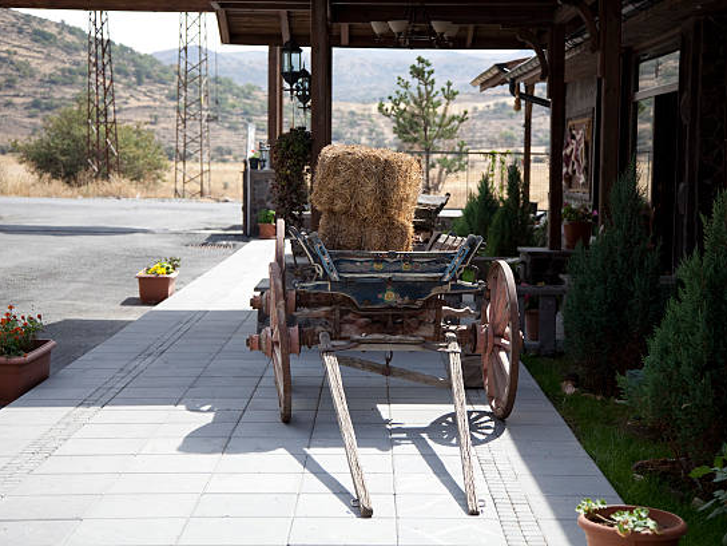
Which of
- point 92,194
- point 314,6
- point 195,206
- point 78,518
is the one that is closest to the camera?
point 78,518

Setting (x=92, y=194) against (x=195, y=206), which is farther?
(x=92, y=194)

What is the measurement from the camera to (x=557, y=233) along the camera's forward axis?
10.3 meters

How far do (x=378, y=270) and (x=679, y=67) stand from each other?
5.16 meters

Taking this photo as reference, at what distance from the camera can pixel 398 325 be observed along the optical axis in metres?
6.89

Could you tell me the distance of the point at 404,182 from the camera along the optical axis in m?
7.39

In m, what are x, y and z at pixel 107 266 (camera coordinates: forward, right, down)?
(15.25, -4.16, -0.10)

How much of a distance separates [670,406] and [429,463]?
1387 mm

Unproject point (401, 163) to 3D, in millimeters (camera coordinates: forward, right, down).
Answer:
(7328, 298, -851)

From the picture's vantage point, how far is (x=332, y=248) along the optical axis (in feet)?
24.9

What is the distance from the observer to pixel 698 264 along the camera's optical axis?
15.7 ft

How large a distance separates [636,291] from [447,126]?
112ft

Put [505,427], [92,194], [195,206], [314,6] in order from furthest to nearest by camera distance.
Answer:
1. [92,194]
2. [195,206]
3. [314,6]
4. [505,427]

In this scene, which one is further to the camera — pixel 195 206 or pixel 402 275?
pixel 195 206

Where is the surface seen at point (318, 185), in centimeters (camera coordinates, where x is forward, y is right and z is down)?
(752, -36, -70)

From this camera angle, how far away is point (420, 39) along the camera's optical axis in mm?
10641

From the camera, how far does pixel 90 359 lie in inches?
320

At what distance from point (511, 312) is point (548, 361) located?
2407mm

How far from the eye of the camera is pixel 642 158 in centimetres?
1176

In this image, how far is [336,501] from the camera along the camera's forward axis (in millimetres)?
4719

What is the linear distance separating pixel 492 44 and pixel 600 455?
811cm

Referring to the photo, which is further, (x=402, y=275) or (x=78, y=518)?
(x=402, y=275)

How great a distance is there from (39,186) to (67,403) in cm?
3420
